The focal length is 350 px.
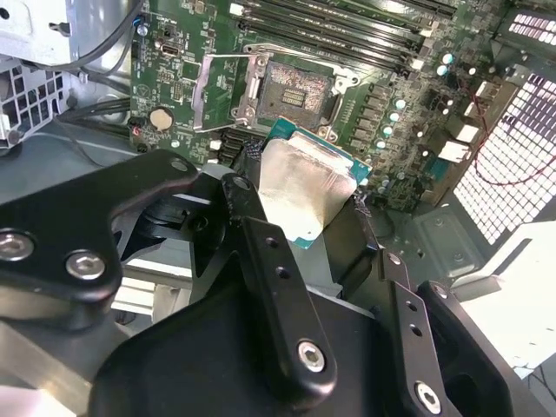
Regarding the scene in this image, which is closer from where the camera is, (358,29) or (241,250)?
(241,250)

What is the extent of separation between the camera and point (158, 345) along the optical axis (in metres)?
0.058

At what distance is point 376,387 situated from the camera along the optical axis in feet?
0.232

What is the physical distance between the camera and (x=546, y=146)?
0.756ft

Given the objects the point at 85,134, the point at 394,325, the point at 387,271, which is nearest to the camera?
the point at 394,325

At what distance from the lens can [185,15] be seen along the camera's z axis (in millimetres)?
272

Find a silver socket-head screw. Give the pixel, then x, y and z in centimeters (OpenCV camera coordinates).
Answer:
(310, 355), at (0.6, 2.7, 6.2)

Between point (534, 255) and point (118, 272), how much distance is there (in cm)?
26.9

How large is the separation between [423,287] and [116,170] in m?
0.098

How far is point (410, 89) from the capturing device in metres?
0.301

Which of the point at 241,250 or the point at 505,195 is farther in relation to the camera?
the point at 505,195

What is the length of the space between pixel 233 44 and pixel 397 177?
0.202 metres

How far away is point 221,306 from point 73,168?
0.927 ft

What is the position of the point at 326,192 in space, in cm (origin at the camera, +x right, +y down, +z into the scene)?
(2.1, -0.6, 14.6)

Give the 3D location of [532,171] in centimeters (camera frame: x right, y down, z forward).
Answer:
(17.7, -2.4, 23.6)

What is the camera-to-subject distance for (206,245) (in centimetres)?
10.8

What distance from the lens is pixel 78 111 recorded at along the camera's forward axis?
0.323 m

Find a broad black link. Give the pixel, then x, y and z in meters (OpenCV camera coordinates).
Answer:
[88,216], at (-0.039, 0.002, 0.070)

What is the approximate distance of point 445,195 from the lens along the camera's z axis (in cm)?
32.7
